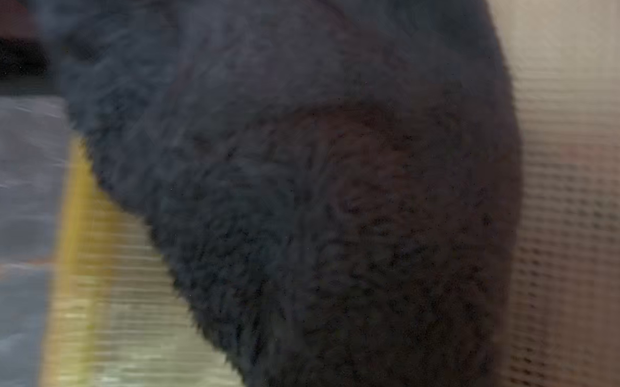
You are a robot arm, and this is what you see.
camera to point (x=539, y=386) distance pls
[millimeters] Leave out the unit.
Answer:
95
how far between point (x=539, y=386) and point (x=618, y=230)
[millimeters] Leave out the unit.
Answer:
45
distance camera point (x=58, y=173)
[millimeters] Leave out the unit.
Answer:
141
